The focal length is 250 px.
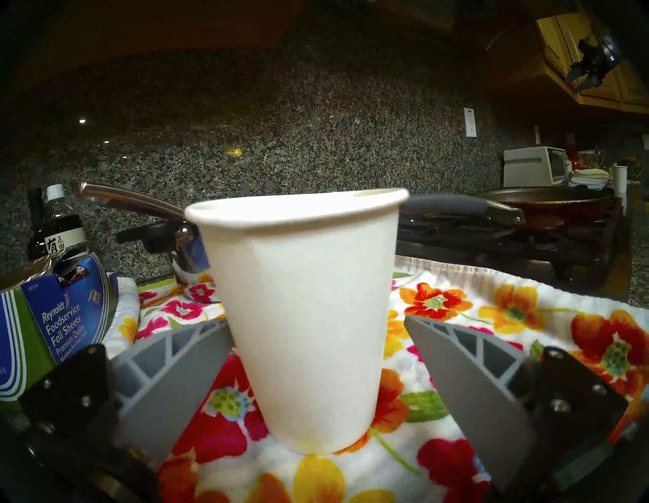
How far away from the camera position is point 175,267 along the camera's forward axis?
297mm

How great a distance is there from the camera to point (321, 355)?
7.2 centimetres

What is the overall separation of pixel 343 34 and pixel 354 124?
24.8 centimetres

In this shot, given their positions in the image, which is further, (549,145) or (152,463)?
(549,145)

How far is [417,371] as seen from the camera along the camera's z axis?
0.140 metres

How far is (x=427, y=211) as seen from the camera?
0.234 meters

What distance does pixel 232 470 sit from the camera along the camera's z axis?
0.091m

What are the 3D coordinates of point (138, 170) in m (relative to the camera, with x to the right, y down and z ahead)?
(-0.355, -0.157, 0.423)

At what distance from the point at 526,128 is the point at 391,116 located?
3.441 feet

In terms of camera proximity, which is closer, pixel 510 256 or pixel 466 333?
pixel 466 333

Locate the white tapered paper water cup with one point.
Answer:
[302,315]

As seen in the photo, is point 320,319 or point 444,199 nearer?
point 320,319

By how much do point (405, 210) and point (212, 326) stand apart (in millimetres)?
189

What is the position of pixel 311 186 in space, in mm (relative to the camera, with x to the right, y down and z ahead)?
(-31, -161, 601)

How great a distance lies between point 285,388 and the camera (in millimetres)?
78

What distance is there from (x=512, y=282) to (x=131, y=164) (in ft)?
1.964

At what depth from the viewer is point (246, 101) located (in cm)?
49.8

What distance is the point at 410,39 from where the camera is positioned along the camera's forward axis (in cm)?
68.1
